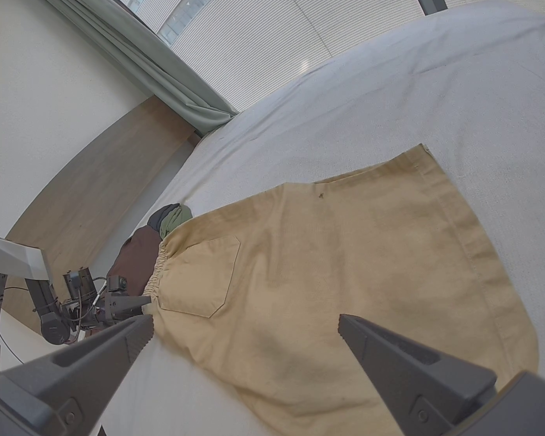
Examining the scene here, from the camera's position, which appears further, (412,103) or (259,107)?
(259,107)

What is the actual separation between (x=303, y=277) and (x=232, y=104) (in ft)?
4.247

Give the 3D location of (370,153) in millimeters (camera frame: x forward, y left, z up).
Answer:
(268, -140, 89)

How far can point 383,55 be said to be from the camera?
0.477 m

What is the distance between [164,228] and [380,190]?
49.8 centimetres

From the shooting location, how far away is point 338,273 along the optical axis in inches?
7.48

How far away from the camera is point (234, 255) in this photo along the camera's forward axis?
0.260 m

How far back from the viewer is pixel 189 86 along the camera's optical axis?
3.346ft

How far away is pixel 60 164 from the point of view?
634mm

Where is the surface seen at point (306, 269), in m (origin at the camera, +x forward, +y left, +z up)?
(0.197, -0.034, -0.051)

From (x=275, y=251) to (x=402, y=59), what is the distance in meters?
0.572

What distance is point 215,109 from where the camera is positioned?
1.129 meters

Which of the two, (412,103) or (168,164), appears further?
(168,164)

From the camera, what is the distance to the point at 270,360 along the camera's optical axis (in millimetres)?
149

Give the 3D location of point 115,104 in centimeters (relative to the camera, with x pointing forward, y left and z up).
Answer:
(89.1, 92.1, 69.7)

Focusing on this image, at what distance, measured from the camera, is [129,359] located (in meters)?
0.060

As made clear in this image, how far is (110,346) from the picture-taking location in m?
0.050

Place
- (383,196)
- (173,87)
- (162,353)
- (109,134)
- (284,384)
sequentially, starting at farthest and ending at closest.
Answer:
(173,87) → (109,134) → (162,353) → (383,196) → (284,384)

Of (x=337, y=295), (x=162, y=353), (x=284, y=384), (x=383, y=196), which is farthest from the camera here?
(x=162, y=353)

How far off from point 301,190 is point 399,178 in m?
0.115

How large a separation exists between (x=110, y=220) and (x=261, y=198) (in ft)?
2.977

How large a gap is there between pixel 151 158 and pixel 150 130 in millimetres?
193

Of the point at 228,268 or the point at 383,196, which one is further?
the point at 228,268
